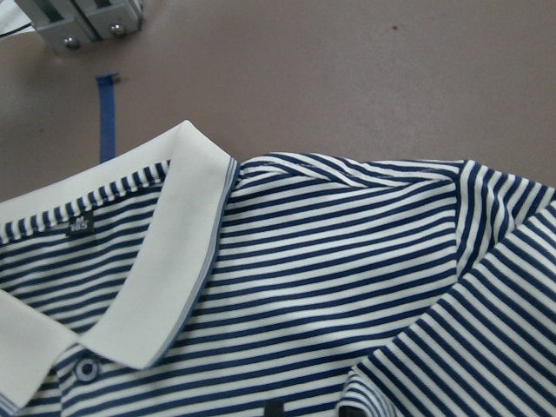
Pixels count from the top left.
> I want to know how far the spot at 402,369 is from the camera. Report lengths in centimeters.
Looks like 17 cm.
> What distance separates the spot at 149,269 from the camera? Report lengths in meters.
Around 0.20 m.
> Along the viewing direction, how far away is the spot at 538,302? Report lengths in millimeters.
It's roughly 163 mm from the lens.
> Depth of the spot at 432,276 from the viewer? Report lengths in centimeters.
About 18 cm from the camera.
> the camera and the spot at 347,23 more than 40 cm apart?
No.
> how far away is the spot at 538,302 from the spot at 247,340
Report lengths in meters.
I'd say 0.12 m.
